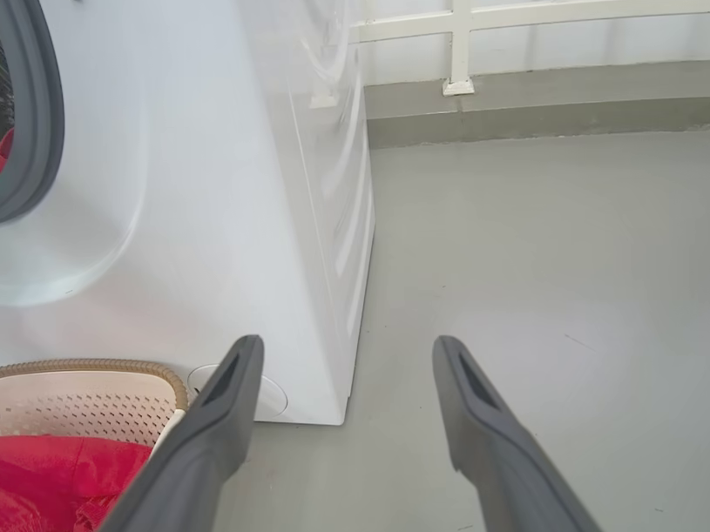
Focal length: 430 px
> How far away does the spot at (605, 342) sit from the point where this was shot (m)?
0.58
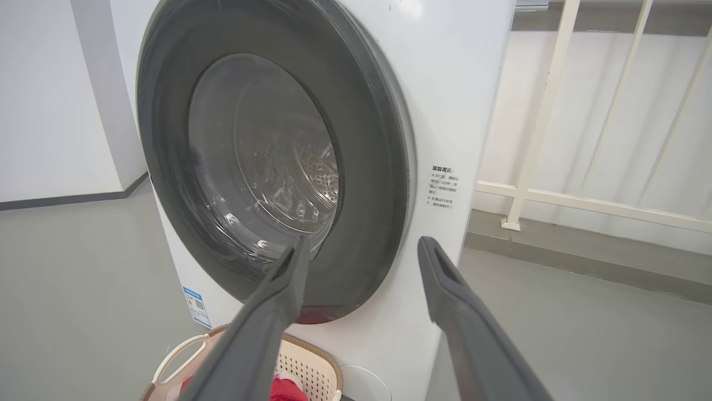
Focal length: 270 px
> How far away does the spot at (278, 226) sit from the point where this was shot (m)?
0.50
